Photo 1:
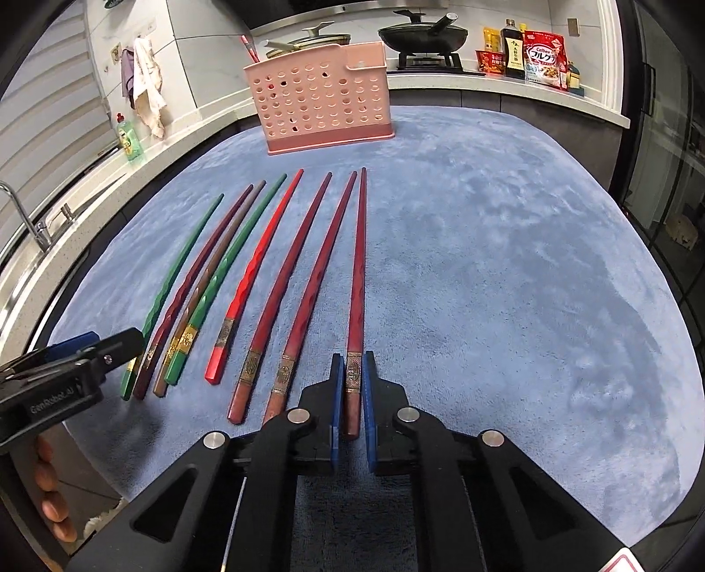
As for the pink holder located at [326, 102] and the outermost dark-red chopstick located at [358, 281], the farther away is the pink holder.
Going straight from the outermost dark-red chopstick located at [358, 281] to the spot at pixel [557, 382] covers 123 mm.
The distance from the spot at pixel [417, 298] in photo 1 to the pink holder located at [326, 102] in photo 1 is 295 mm.
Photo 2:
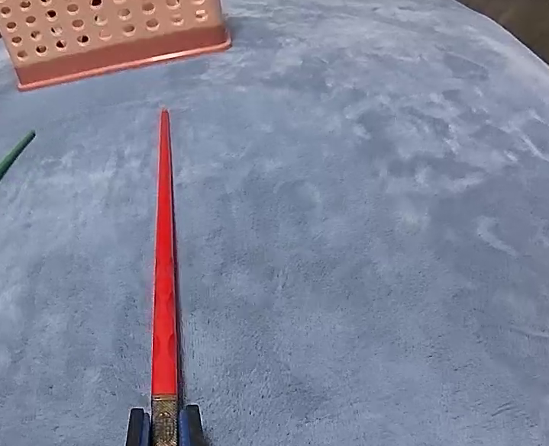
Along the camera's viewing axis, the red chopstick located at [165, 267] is 166 mm out.
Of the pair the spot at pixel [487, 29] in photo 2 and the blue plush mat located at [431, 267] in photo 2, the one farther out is the spot at pixel [487, 29] in photo 2.
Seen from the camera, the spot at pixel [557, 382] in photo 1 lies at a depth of 101 mm.
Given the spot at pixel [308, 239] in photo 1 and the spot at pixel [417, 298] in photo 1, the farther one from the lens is the spot at pixel [308, 239] in photo 1.
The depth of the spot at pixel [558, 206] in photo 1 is 186 mm.
